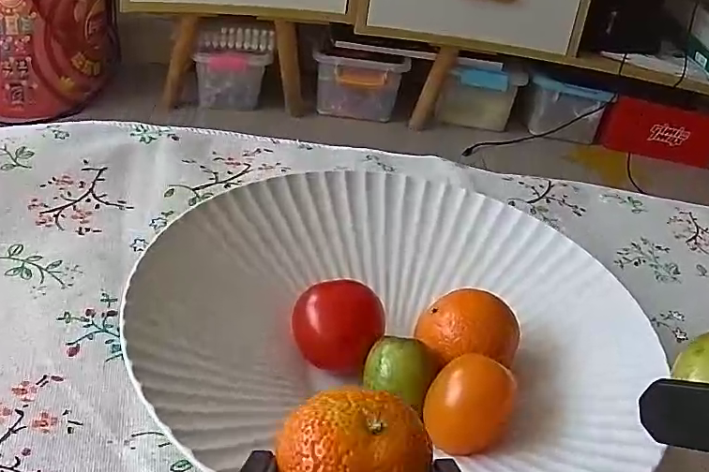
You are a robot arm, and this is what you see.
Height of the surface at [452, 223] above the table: 3 cm
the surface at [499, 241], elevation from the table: 3 cm
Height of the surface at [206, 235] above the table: 3 cm
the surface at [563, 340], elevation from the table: 2 cm
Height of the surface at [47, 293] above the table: 0 cm
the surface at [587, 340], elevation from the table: 3 cm
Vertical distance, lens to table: 20 cm
